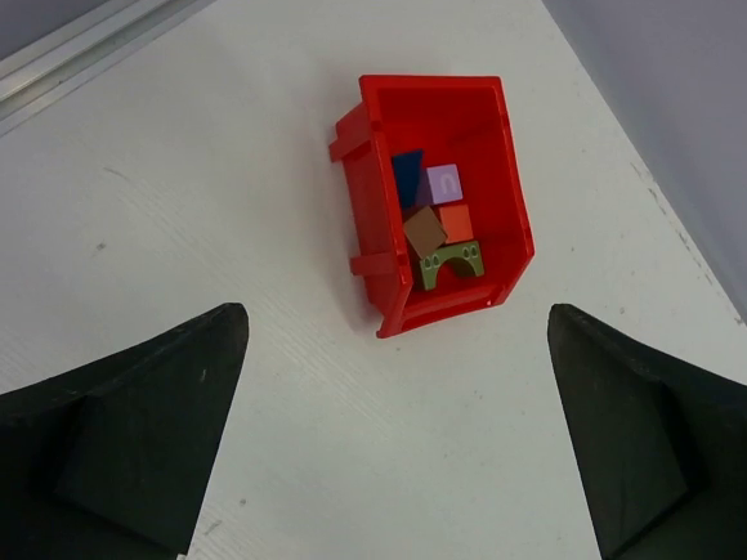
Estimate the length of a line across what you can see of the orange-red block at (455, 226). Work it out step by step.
Real span ≈ 2.9 cm
Edges: (452, 205), (458, 241)
Span in the image = √((458 − 452)² + (241 − 205)²) = 36 px
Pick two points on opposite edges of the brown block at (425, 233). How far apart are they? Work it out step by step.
Real span ≈ 3.0 cm
Edges: (414, 214), (435, 250)
Span in the image = √((435 − 414)² + (250 − 214)²) = 42 px
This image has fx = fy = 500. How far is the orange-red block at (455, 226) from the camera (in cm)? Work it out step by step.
Depth = focal length × real span ÷ span in the image = 500 × 2.9 ÷ 36 = 40.3 cm
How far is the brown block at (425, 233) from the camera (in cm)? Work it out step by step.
Depth = focal length × real span ÷ span in the image = 500 × 3.0 ÷ 42 = 35.7 cm
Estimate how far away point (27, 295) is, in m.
0.29
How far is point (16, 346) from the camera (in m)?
0.28
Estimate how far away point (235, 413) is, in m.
0.34
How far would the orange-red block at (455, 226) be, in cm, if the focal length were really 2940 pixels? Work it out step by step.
Depth = focal length × real span ÷ span in the image = 2940 × 2.9 ÷ 36 = 236.8 cm
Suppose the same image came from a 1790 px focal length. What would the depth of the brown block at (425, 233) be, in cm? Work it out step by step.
Depth = focal length × real span ÷ span in the image = 1790 × 3.0 ÷ 42 = 127.9 cm
